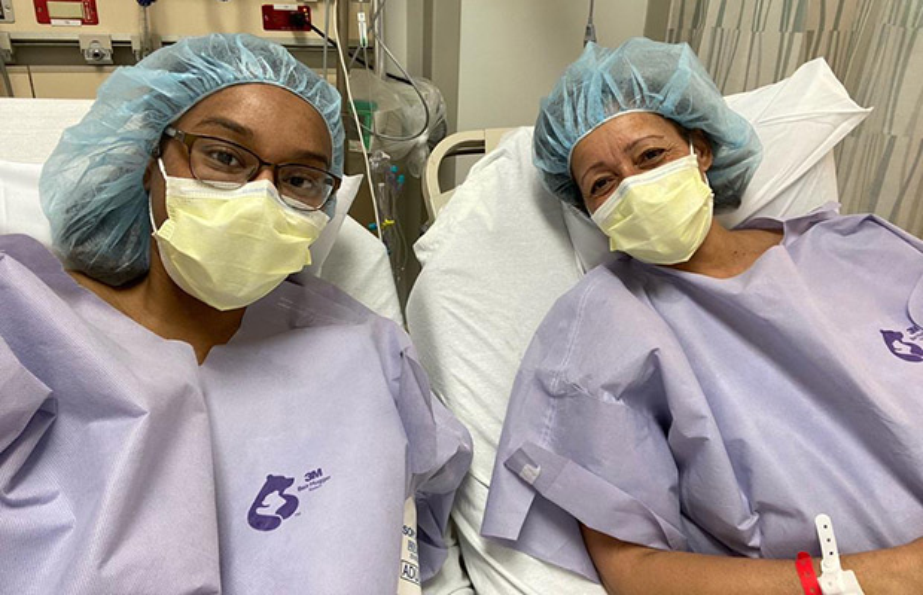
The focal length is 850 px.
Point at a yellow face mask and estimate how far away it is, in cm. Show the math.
Pixel: (232, 240)
Edge pixels: (154, 234), (310, 244)
Apparent size = √((310 − 154)² + (244 − 234)²) = 156 px
Actual size ≈ 12.9 cm
Depth = focal length × actual size / apparent size = 850 × 12.9 / 156 = 70.3 cm
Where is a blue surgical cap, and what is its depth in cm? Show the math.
Pixel: (133, 136)
Edge pixels: (52, 231), (276, 43)
Apparent size = √((276 − 52)² + (231 − 43)²) = 292 px
Actual size ≈ 25.3 cm
Depth = focal length × actual size / apparent size = 850 × 25.3 / 292 = 73.6 cm
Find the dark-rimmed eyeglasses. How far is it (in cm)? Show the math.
Pixel: (247, 167)
Edge pixels: (164, 134), (332, 195)
Apparent size = √((332 − 164)² + (195 − 134)²) = 179 px
Actual size ≈ 15.0 cm
Depth = focal length × actual size / apparent size = 850 × 15.0 / 179 = 71.2 cm
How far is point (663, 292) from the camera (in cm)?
86.0
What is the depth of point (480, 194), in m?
0.981
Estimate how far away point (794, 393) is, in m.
0.763
